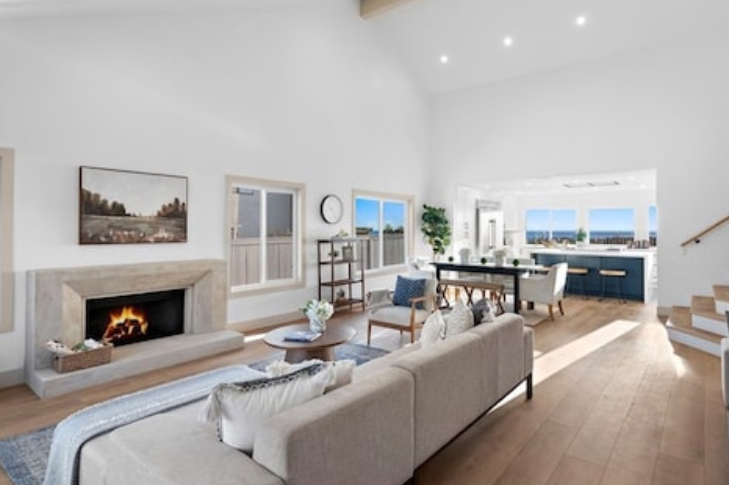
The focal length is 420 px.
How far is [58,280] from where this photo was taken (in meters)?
4.03

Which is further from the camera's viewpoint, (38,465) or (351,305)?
(351,305)

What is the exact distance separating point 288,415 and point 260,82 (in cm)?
506

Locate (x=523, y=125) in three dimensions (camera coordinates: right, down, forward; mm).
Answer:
(3020, -2213, 7546)

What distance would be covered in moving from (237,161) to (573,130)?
558 centimetres

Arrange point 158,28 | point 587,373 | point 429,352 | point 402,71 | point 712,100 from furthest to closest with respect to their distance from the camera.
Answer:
point 402,71
point 712,100
point 158,28
point 587,373
point 429,352

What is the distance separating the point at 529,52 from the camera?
700 centimetres

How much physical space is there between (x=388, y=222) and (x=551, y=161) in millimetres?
3215

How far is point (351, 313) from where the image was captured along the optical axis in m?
6.62

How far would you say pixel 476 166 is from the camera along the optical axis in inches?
324

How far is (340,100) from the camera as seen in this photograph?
6.86 m

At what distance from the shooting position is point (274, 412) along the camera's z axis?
1.75 metres

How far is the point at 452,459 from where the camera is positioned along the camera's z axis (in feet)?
8.46

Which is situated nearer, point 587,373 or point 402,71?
point 587,373

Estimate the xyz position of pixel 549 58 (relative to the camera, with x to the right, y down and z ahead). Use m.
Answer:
(3.29, -3.26, 6.96)

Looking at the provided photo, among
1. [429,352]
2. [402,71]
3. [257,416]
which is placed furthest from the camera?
[402,71]

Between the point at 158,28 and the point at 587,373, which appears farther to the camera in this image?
the point at 158,28

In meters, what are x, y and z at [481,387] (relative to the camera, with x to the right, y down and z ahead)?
(0.76, 0.92, 2.67)

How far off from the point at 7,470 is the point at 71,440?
3.14ft

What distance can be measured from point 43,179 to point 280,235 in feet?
9.40

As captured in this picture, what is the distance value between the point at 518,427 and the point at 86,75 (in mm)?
4952

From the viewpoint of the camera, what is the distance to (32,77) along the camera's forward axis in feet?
12.8

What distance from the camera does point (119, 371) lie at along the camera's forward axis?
4.08 meters
